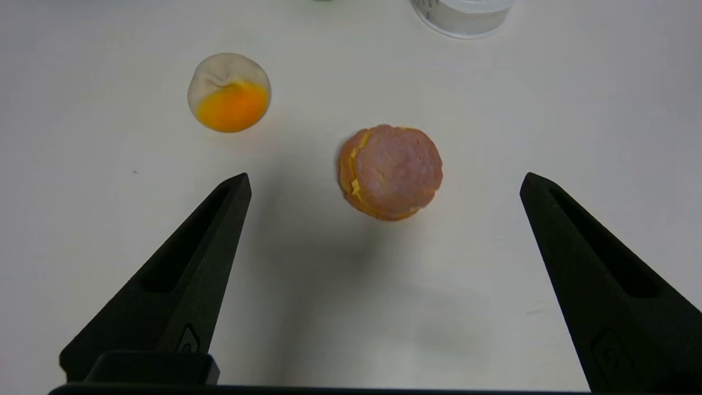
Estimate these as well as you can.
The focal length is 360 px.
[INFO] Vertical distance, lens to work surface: 0.277 metres
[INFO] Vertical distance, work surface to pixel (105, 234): 0.000 metres
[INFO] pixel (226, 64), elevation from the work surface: 0.034 metres
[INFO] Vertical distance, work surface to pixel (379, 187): 0.048 metres
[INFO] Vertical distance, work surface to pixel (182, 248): 0.191 metres
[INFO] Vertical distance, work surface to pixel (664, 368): 0.210 metres
